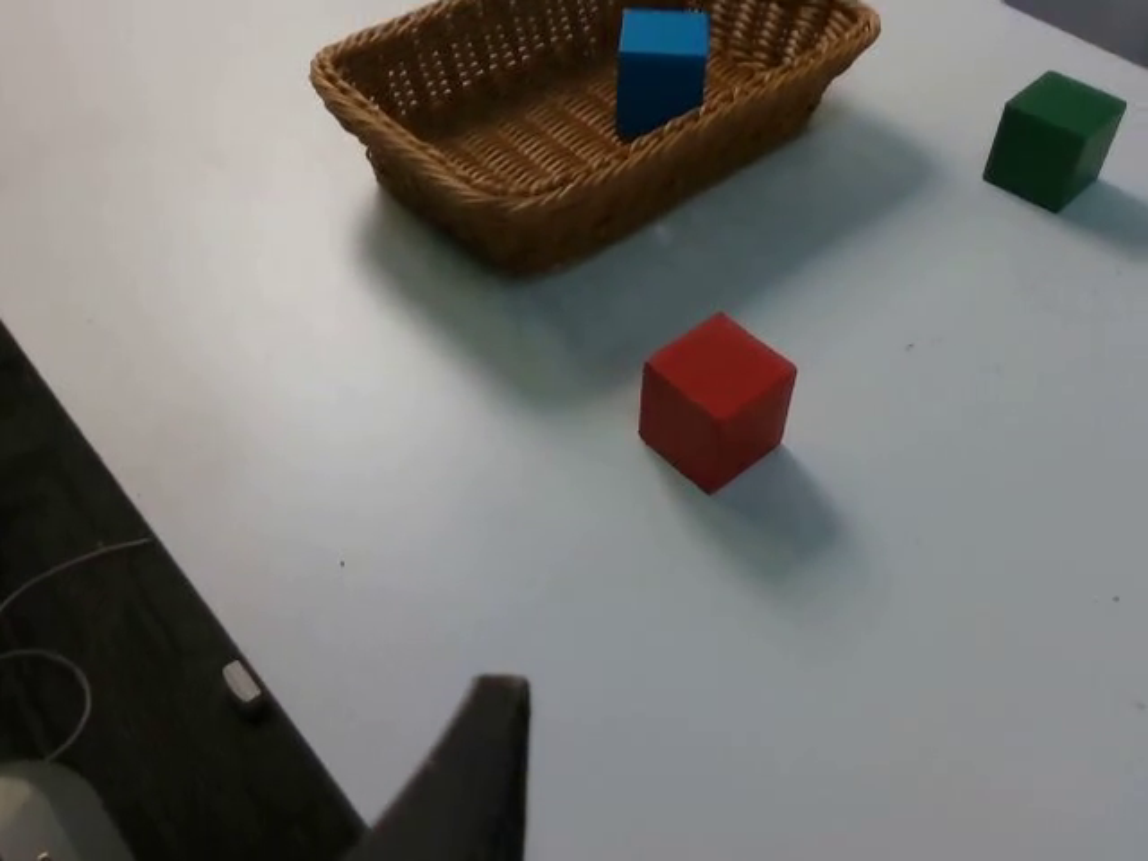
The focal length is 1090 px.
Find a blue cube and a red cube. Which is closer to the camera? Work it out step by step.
Blue cube: at (660, 69), depth ~ 62.5 cm
Red cube: at (718, 399), depth ~ 46.7 cm
Comparison: 46.7 < 62.5
Closer: red cube
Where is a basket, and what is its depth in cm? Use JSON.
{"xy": [521, 198], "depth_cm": 52.3}
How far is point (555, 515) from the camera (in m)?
0.49
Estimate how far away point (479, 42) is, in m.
0.67
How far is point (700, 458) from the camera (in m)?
0.49
